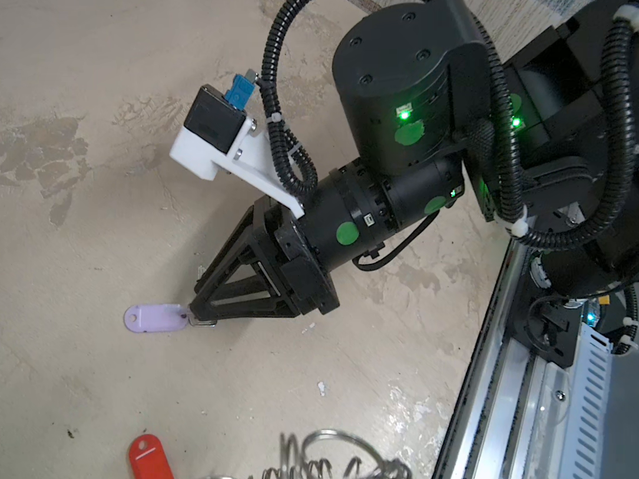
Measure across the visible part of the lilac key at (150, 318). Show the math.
Real size ≈ 4.9 cm
Endpoints: (123, 319), (189, 317)
Size in pixels = sqrt((189 - 123)^2 + (319 - 317)^2) = 66 px
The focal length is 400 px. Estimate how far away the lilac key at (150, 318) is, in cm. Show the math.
Depth = focal length * real size / size in pixels = 400 * 4.9 / 66 = 29.7 cm
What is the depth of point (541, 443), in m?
0.352
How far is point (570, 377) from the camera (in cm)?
39.1
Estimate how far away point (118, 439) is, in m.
0.274
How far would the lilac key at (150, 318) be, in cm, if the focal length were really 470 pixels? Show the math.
Depth = focal length * real size / size in pixels = 470 * 4.9 / 66 = 34.9 cm
